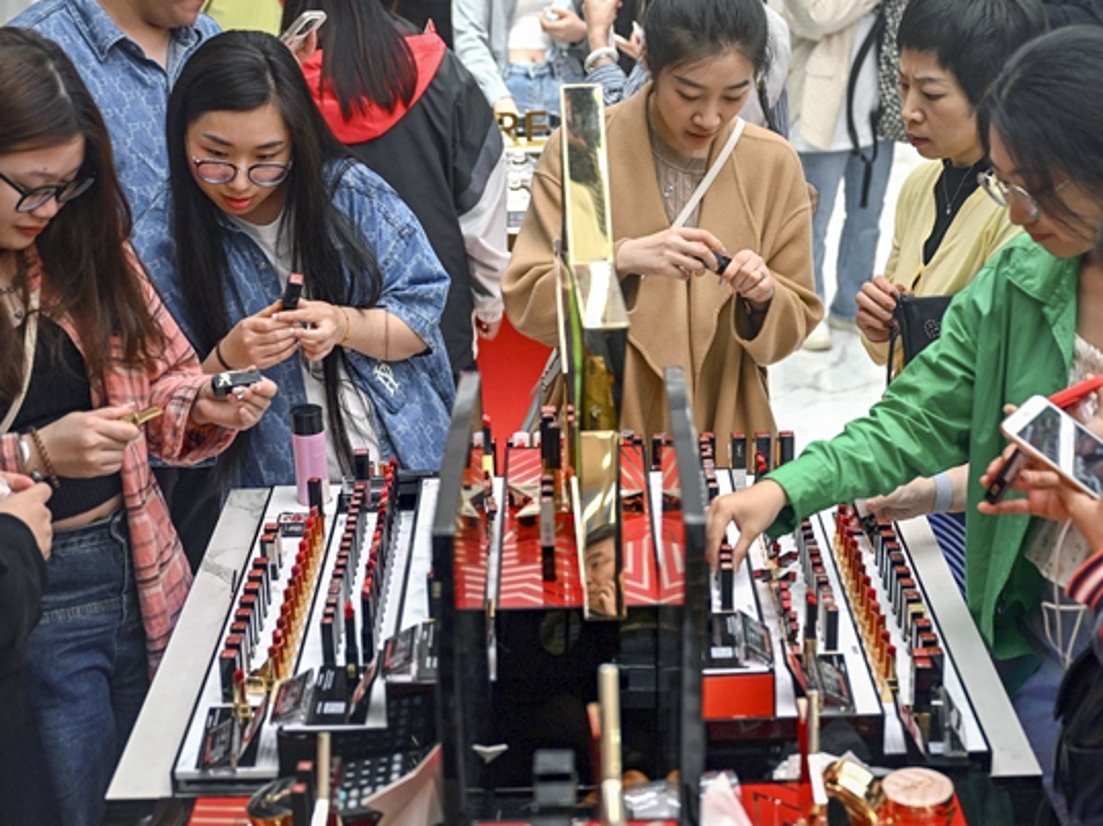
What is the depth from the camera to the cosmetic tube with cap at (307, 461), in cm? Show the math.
Opposite edges: (300, 404), (308, 506)
True size across the view ≈ 16.7 cm
Size in pixels = √((308 − 300)² + (506 − 404)²) = 102 px
Focal length ≈ 1550 px
Distance from the camera = focal length × true size / size in pixels = 1550 × 16.7 / 102 = 253.8 cm
